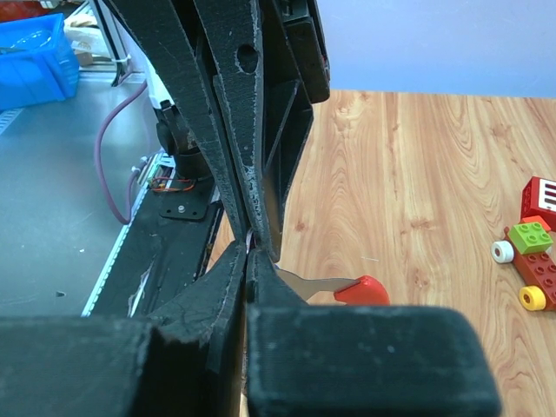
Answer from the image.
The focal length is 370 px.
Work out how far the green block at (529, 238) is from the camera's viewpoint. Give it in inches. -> 17.2 inches
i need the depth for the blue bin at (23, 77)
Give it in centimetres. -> 72.9 centimetres
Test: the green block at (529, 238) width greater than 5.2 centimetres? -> no
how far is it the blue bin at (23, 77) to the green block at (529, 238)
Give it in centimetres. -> 89.1 centimetres
